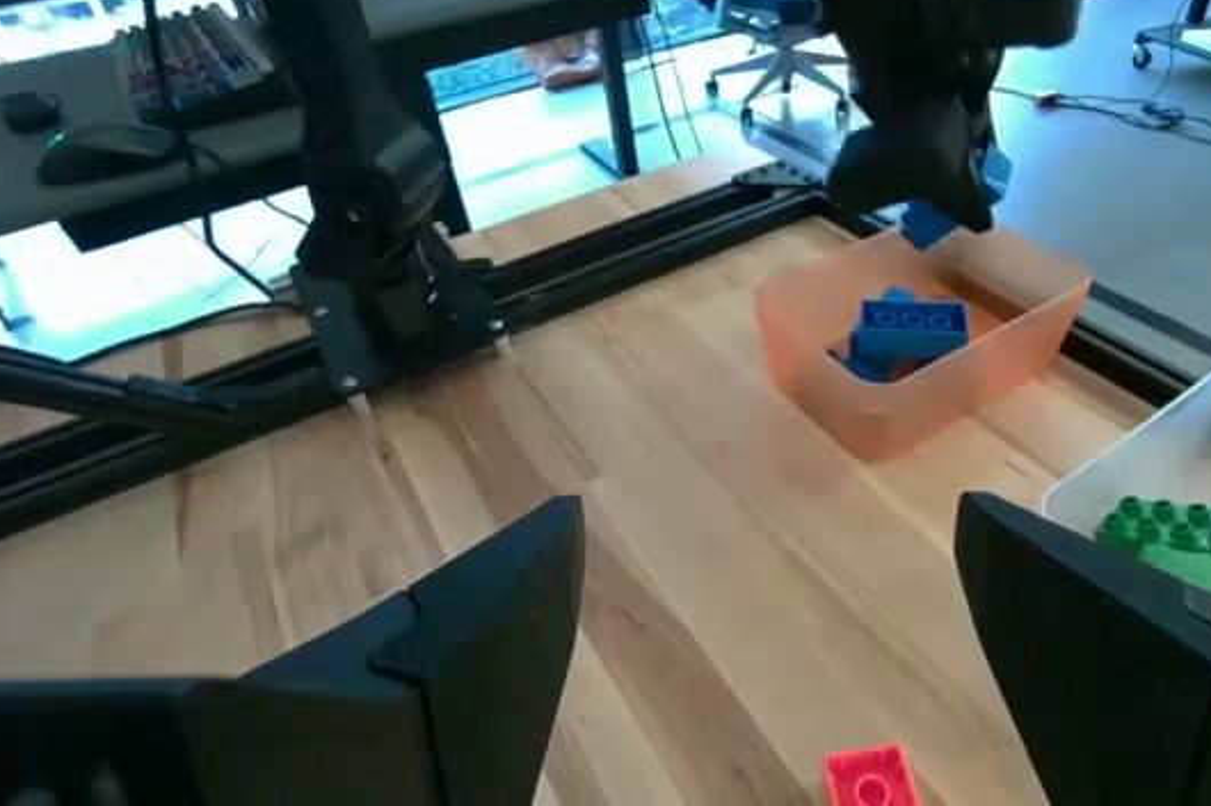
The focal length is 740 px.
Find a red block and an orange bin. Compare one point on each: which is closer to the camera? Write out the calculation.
Red block: pixel (873, 763), depth ≈ 29.2 cm
Orange bin: pixel (1022, 284), depth ≈ 50.1 cm
Compare the depths: 29.2 < 50.1
Closer to the camera: red block
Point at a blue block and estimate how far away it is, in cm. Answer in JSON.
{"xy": [910, 329], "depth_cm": 45.2}
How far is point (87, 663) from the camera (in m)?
0.377
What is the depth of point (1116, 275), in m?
2.146
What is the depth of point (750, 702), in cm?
33.6
